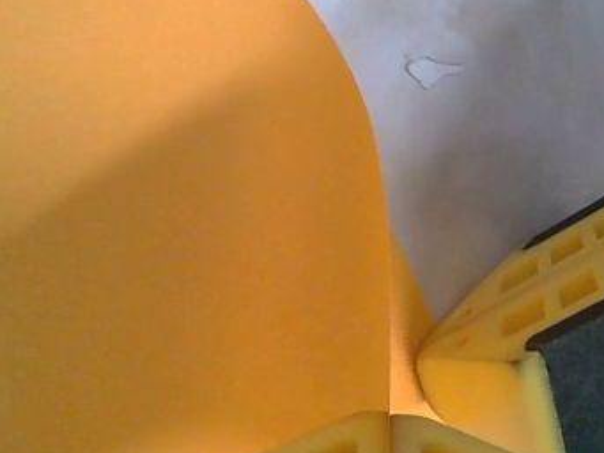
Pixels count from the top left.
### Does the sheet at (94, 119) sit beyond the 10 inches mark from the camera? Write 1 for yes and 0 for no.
0

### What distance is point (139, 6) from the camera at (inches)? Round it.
5 inches

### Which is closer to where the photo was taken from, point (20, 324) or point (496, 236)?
point (20, 324)

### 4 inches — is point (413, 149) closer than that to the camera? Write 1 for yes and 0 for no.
0

